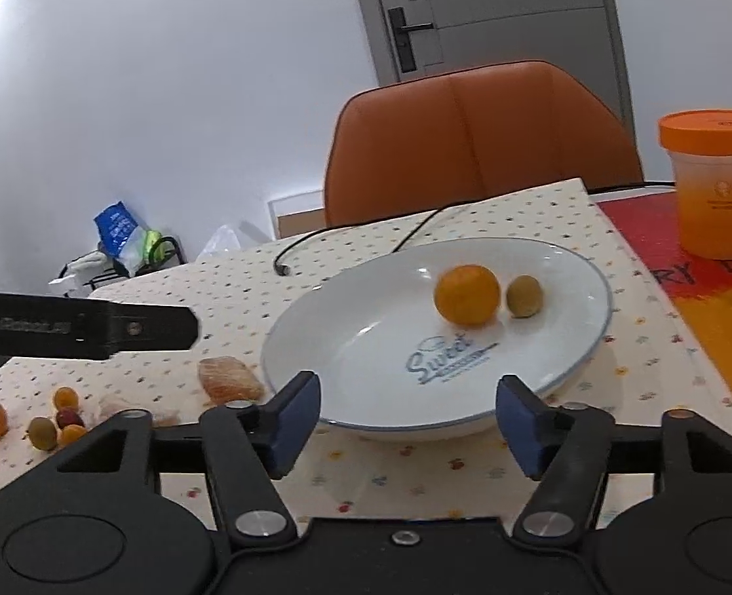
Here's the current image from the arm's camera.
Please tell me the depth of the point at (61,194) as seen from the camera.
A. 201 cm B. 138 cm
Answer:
A
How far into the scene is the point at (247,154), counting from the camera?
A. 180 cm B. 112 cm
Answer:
A
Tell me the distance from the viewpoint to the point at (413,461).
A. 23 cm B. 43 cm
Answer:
A
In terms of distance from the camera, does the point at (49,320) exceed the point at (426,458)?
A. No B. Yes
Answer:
A
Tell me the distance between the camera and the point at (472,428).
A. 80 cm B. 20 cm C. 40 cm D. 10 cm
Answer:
B
